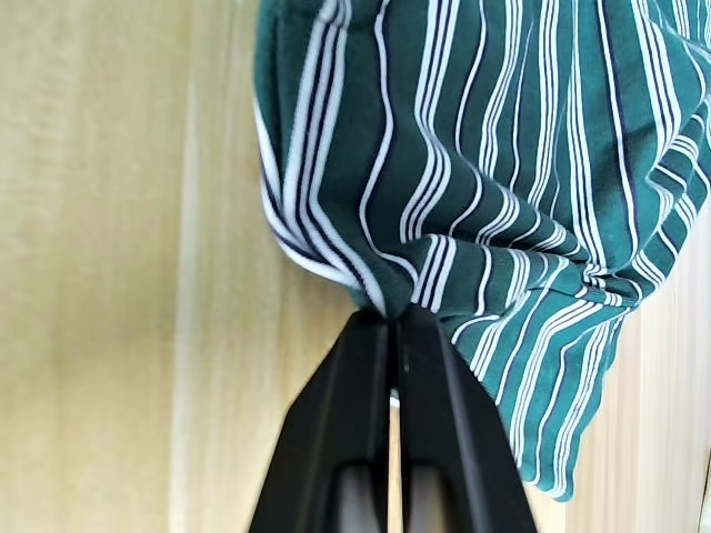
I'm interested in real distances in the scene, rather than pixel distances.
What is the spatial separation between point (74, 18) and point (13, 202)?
4.7cm

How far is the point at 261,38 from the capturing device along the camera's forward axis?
0.306ft

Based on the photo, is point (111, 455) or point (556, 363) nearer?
point (111, 455)

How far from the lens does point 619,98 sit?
181mm

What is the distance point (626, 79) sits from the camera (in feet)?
0.593

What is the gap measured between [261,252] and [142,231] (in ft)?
0.099

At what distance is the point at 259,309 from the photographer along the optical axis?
102 millimetres

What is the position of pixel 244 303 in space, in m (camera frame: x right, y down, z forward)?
(-0.034, 0.006, 0.100)

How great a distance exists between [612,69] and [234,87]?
19.7 cm

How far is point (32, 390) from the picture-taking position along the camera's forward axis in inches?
2.98

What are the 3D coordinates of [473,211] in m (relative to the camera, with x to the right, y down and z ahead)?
(0.043, -0.028, 0.128)

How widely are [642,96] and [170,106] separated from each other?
237mm

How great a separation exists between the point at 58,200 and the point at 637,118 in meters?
0.260

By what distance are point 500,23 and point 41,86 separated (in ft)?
0.504

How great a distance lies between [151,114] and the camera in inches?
3.46

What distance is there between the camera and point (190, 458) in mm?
96

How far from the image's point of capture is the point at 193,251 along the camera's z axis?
93mm

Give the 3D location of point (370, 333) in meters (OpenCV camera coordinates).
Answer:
(0.002, 0.011, 0.075)

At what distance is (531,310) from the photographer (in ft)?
0.534

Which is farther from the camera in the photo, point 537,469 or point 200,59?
point 537,469

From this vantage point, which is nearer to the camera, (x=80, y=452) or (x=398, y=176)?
(x=80, y=452)
